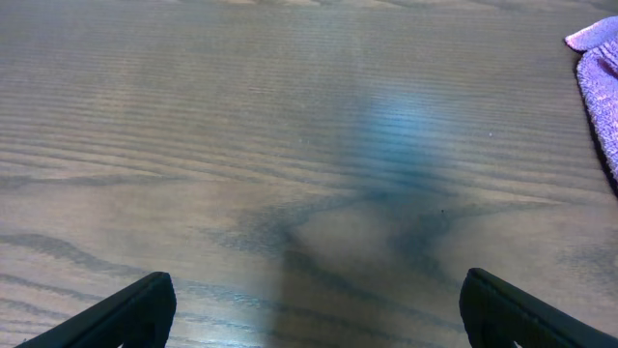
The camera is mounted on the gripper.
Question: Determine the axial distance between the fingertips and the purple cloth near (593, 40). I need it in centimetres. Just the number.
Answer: 20.4

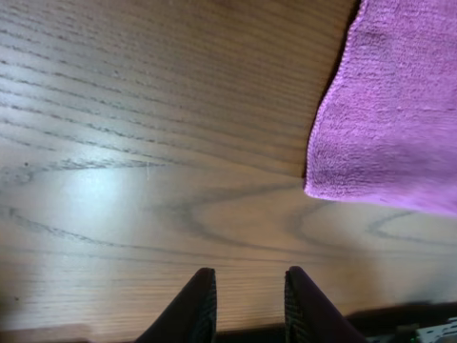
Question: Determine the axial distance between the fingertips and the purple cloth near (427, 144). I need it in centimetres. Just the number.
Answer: 17.1

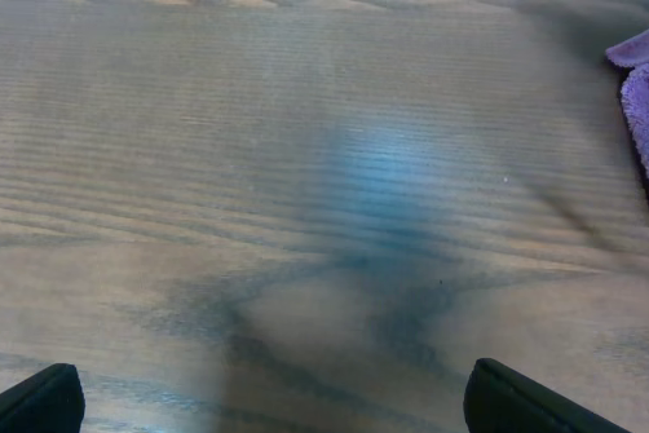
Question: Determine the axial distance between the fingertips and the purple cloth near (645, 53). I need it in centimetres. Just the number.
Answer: 19.9

